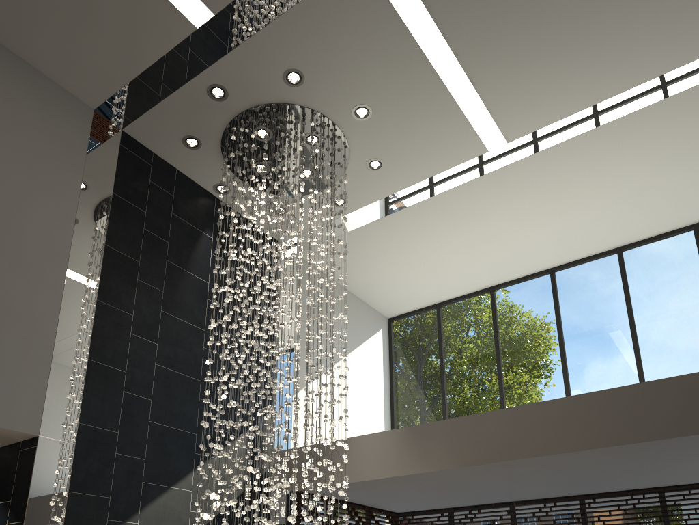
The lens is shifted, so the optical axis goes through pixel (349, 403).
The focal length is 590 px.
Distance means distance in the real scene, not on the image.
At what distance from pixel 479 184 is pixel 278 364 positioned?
120 inches

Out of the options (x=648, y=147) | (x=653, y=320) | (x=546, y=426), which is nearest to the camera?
(x=546, y=426)

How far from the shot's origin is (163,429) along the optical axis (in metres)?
5.45

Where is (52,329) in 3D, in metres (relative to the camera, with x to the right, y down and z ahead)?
(-2.39, -0.60, 4.73)

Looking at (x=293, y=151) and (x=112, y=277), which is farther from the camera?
(x=293, y=151)

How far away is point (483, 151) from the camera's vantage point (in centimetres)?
600

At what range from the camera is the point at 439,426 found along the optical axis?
230 inches

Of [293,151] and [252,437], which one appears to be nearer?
[252,437]

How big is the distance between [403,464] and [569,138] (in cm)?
364

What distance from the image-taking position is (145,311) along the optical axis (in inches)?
218

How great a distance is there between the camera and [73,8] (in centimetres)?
454

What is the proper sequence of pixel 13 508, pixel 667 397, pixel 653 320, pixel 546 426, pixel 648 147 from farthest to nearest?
pixel 653 320 → pixel 648 147 → pixel 546 426 → pixel 667 397 → pixel 13 508

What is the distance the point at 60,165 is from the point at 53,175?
0.44ft

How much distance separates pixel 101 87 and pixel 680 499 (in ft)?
23.3

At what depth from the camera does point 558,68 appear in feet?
16.6

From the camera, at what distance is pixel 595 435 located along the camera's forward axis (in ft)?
16.3

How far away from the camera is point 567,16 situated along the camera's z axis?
4616 mm

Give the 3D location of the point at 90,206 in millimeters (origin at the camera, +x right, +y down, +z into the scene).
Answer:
(-2308, -1755, 5244)

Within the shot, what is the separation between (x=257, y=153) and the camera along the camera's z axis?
19.7 feet

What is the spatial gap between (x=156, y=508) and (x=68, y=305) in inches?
73.8

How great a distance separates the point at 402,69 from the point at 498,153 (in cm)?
147

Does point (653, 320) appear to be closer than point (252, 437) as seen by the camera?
No

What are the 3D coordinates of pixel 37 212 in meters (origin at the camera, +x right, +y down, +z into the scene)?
(-2.55, -1.57, 4.81)
